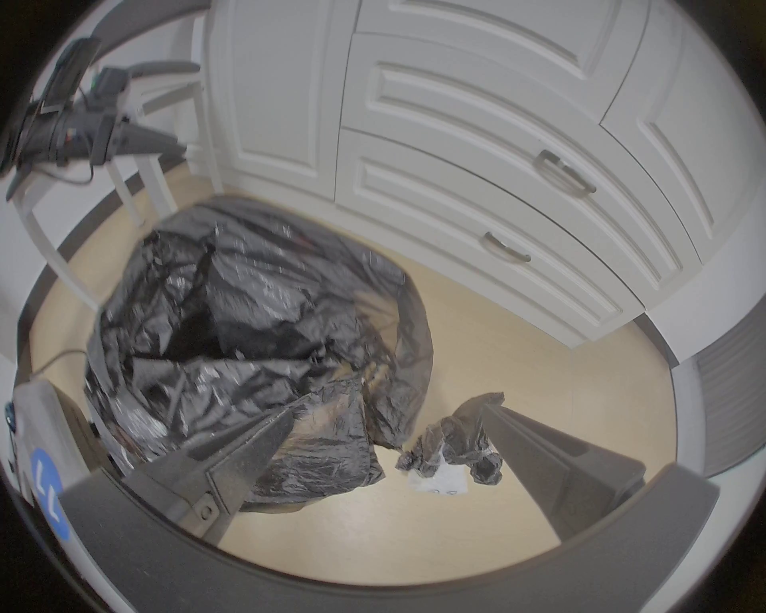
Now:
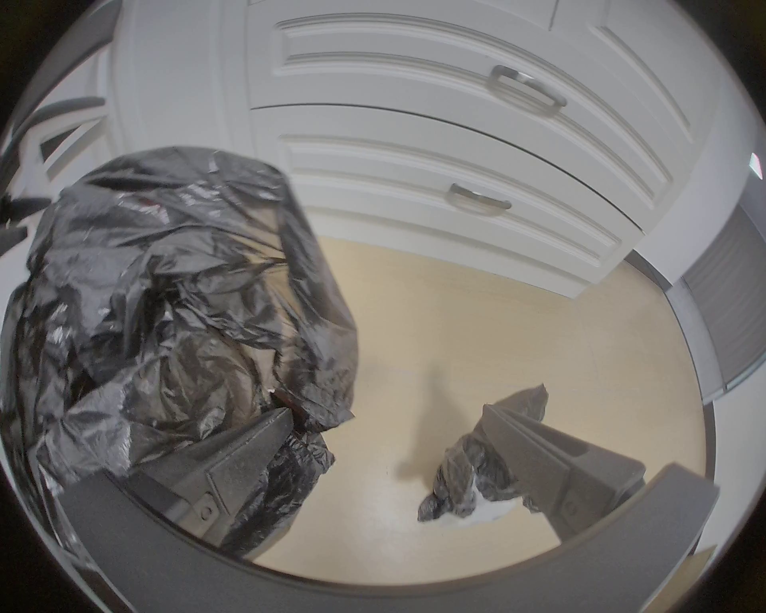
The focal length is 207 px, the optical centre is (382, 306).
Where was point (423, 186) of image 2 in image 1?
[464, 228]
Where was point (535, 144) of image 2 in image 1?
[561, 217]
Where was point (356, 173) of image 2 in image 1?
[415, 204]
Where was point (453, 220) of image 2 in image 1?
[481, 259]
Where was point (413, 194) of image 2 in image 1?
[455, 232]
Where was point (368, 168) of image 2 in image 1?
[425, 203]
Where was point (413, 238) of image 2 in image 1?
[447, 263]
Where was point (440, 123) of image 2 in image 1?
[489, 185]
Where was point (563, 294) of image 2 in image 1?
[562, 342]
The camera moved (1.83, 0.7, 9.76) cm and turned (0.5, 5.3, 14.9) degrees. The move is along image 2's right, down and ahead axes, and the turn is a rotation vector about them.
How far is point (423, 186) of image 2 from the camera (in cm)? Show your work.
In image 1: (464, 228)
Lens distortion: too large to triangulate
Depth by eye ≈ 30.9 cm
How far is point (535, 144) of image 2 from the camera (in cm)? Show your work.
In image 1: (561, 217)
Lens distortion: too large to triangulate
Depth by eye ≈ 20.8 cm
